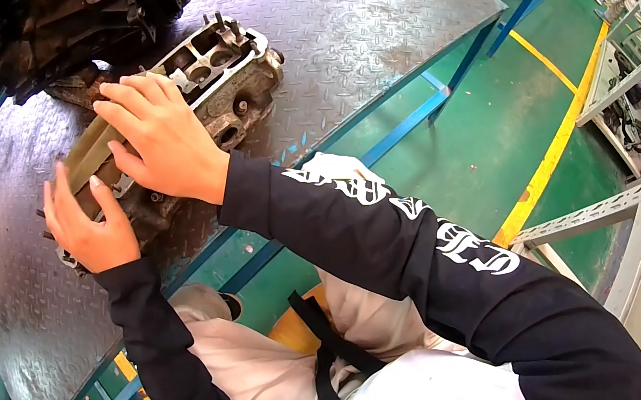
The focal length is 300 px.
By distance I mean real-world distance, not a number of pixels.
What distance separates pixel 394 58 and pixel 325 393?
58.4 cm

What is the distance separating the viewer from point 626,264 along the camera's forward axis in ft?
1.093

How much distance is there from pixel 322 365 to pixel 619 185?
197.0 cm

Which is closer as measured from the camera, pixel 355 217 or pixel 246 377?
pixel 355 217

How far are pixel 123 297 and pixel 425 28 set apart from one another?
66.9cm

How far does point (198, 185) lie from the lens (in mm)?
265

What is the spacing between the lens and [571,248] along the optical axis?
1.012 meters

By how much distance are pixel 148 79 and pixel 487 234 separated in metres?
1.198

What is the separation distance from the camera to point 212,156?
0.269m

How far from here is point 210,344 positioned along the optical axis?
0.359 m

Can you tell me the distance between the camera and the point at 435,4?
532 mm

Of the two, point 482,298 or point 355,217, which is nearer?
point 482,298

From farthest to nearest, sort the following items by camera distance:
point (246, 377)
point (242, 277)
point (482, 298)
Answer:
point (242, 277) → point (246, 377) → point (482, 298)

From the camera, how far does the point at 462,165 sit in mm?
1141

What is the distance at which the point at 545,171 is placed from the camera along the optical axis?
44.36 inches

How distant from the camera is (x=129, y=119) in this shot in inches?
8.71

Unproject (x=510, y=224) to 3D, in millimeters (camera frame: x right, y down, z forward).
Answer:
(807, 110, 1070)

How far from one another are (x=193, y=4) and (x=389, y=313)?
2.543 ft

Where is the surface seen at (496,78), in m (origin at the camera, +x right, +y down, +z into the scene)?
(0.929, -0.668, 1.293)

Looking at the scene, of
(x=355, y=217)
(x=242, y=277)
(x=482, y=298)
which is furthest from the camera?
(x=242, y=277)

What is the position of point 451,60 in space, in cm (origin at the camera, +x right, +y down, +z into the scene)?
(62.0, -69.2, 122.1)

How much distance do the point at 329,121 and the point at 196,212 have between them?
0.809ft
